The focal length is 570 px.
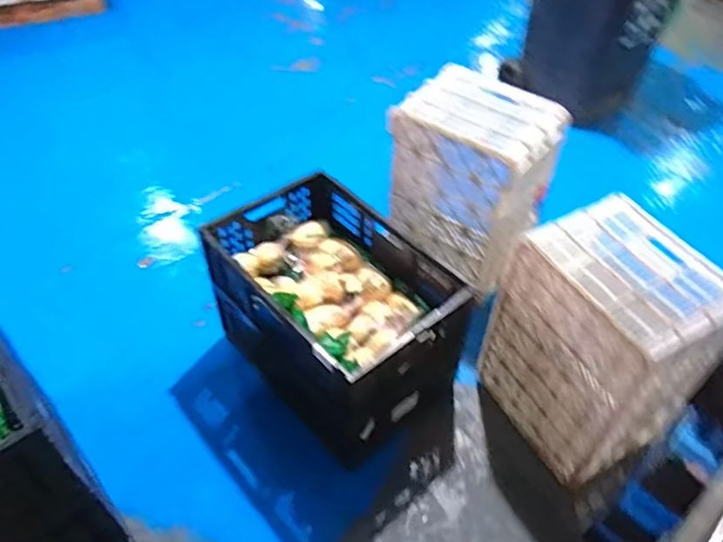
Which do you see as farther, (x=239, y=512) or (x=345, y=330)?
(x=239, y=512)

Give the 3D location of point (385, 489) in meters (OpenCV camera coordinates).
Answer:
(0.063, 0.561, 1.463)

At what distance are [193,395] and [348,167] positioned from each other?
1.529m

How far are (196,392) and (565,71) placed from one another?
207.6cm

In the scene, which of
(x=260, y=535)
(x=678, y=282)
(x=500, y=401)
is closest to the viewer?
(x=678, y=282)

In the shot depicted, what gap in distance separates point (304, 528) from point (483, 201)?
0.984 m

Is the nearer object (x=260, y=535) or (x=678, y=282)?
(x=678, y=282)

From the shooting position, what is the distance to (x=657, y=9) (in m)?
2.335

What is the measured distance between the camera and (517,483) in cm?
154.9

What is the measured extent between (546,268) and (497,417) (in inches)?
23.49

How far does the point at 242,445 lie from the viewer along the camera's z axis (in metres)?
1.592

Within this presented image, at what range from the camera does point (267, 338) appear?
66.64 inches

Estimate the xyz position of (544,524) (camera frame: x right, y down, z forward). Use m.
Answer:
(0.474, 0.657, 1.452)

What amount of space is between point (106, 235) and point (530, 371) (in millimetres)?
1669

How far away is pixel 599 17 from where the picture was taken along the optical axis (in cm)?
233.2

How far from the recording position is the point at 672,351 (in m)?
1.084

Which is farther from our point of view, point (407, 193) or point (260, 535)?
point (407, 193)

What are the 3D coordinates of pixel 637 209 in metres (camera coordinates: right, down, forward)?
(0.650, -0.144, 1.302)

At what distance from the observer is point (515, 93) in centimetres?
174.2

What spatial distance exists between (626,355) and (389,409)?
2.048 ft

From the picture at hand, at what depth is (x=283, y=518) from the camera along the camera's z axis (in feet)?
4.839

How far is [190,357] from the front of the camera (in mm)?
1783

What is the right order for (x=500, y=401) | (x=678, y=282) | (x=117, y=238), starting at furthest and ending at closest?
(x=117, y=238) > (x=500, y=401) > (x=678, y=282)
